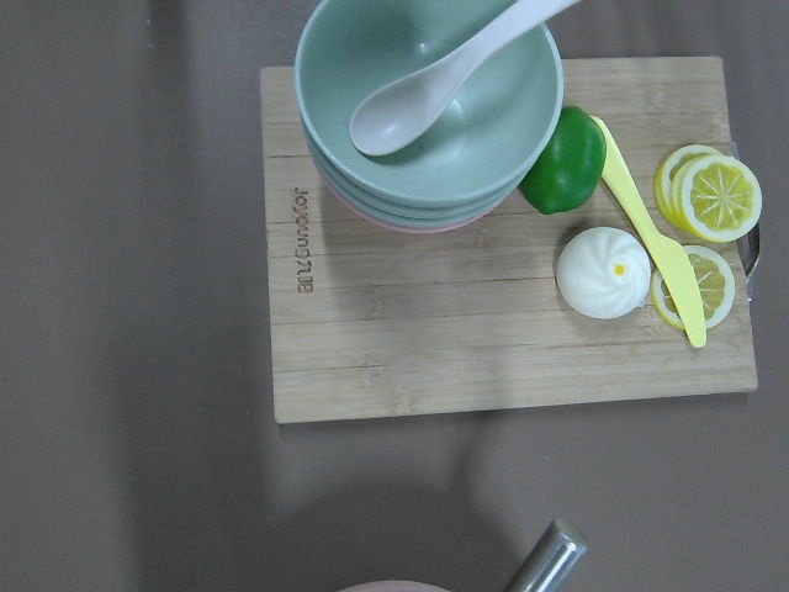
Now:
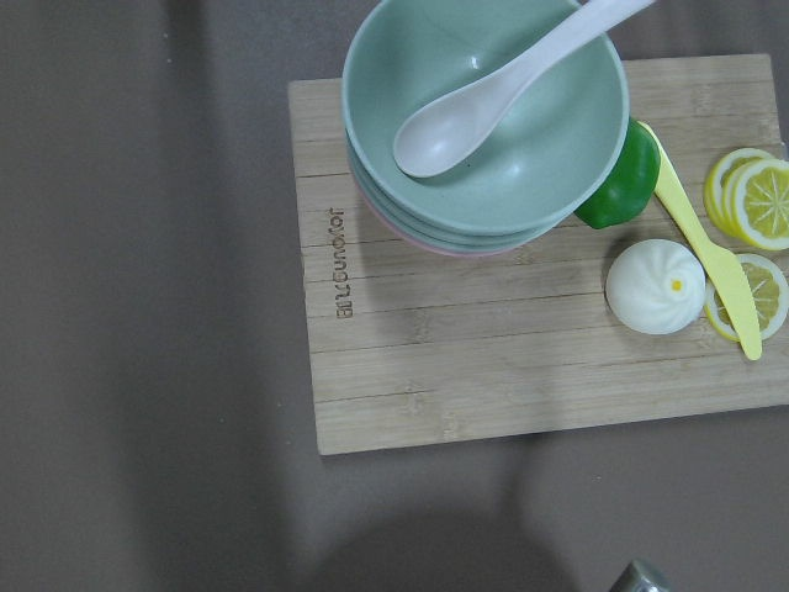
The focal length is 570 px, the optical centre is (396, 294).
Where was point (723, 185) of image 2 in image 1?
[671, 179]
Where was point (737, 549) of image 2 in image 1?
[680, 531]
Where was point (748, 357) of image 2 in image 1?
[693, 344]
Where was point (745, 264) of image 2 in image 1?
[691, 255]
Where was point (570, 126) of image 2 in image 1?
[516, 112]
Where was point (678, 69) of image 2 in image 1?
[633, 68]
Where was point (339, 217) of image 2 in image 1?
[303, 197]
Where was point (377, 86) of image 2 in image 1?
[334, 69]
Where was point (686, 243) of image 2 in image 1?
[634, 233]
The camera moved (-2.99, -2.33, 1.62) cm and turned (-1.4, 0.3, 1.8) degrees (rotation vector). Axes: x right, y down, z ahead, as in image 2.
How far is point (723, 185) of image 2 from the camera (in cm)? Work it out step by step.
Match in image 1: (671, 179)
Lens distortion: small
Without the rotation = (671, 179) rotated by (1.4, -0.3, -1.8) degrees = (665, 156)
Disparity in x = 665 - 723 = -58 px
Pixels from centre = 665 - 396 = 269 px
Depth = (focal length * move right - pixels from centre * move ahead) / disparity = (570 * (-2.99) - 269 * 1.62) / (-58) = (-1704.3 - 435.78) / (-58) = -2140.08 / (-58) = 36.9 cm
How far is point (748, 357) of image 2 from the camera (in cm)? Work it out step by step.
Match in image 1: (693, 344)
Lens distortion: small
Without the rotation = (693, 344) rotated by (1.4, -0.3, -1.8) degrees = (690, 321)
Disparity in x = 690 - 748 = -58 px
Pixels from centre = 690 - 396 = 294 px
Depth = (focal length * move right - pixels from centre * move ahead) / disparity = (570 * (-2.99) - 294 * 1.62) / (-58) = (-1704.3 - 476.28) / (-58) = -2180.58 / (-58) = 37.6 cm
